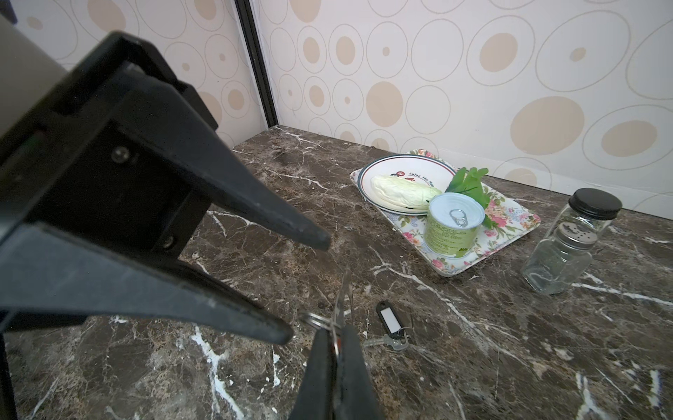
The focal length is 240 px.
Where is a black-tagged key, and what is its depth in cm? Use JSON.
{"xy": [389, 322], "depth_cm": 29.5}
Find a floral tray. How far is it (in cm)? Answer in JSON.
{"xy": [517, 225], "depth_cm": 39.4}
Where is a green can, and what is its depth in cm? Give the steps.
Pixel: (455, 225)
Edges: (439, 254), (463, 194)
Apparent span = sqrt((463 - 439)**2 + (254 - 194)**2) = 65 px
True span ~ 9.3 cm
Distance = focal length * true span / apparent span = 240 * 9.3 / 65 = 34.3 cm
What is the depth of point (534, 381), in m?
0.24
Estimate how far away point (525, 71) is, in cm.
41.9
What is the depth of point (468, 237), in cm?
32.8
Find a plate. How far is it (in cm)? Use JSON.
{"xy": [382, 167], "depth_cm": 52.9}
